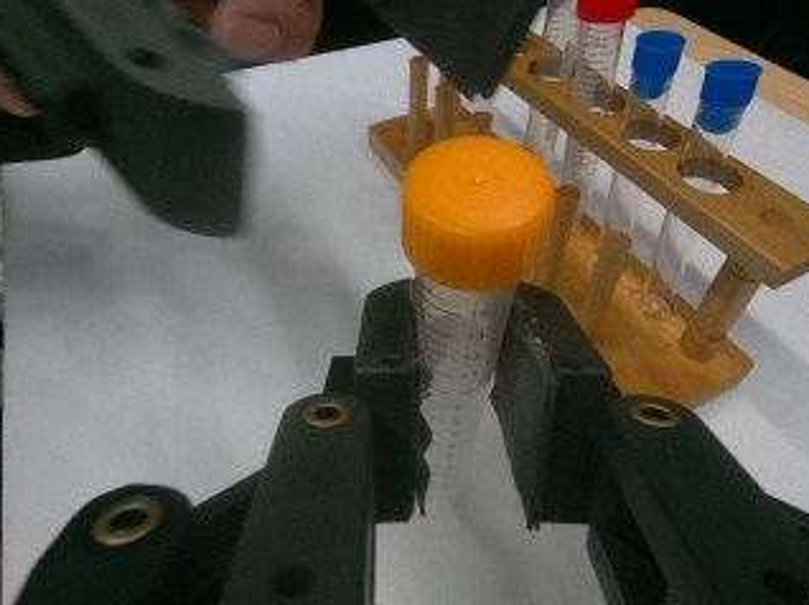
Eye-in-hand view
If every pixel's x is replaced by the image width minus x, which side of the blue-capped test tube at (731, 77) does the orange cap at (477, 189) land on, right or left? Right
If a finger tracing straight across the picture must touch the blue cap at (657, 54) before the orange cap at (477, 189), does it start from the right or left? Right
Subtracting the camera distance of the orange cap at (477, 189) from that of the blue-capped test tube, is the result positive or negative? Positive
In a camera frame with z pointing forward, is the z-offset from the orange cap at (477, 189) to the blue cap at (657, 54) negative or positive? Positive
